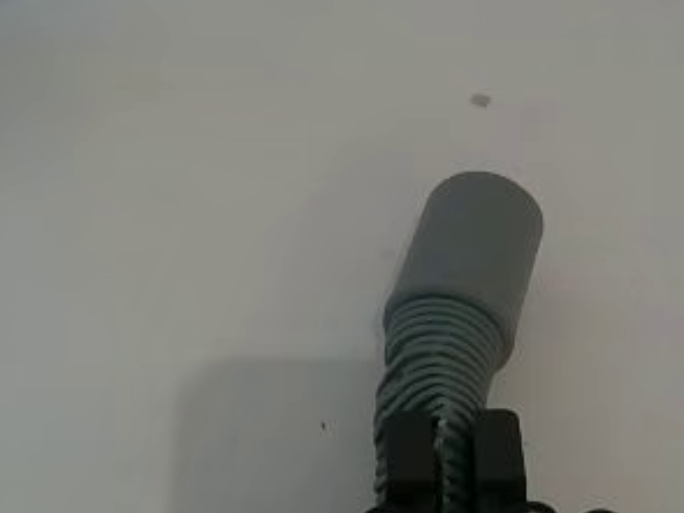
<question>Could you work out the distance between the spot at pixel (x=274, y=335) and the spot at pixel (x=668, y=275), in cm?</question>
<answer>11.0</answer>
<question>the spot at pixel (x=318, y=117) or the spot at pixel (x=274, y=335) nearer to camera</question>
<answer>spot at pixel (x=274, y=335)</answer>
<question>Is the distance from the camera to the spot at pixel (x=552, y=423) smaller than the distance from the camera to the spot at pixel (x=279, y=237)? Reply YES or NO.</question>
<answer>YES</answer>
<question>which is nearer, the spot at pixel (x=585, y=374) or the spot at pixel (x=79, y=33)</question>
<answer>spot at pixel (x=585, y=374)</answer>
<question>camera to the spot at pixel (x=668, y=275) distance pls
[cm]</question>
<answer>24.9</answer>
<question>How long would a straight line from the spot at pixel (x=79, y=33) to the spot at pixel (x=279, y=237) be, in cm?</question>
<answer>11.2</answer>
<question>The spot at pixel (x=552, y=423) is how far from the spot at pixel (x=318, y=117), in cm?</question>
<answer>12.4</answer>
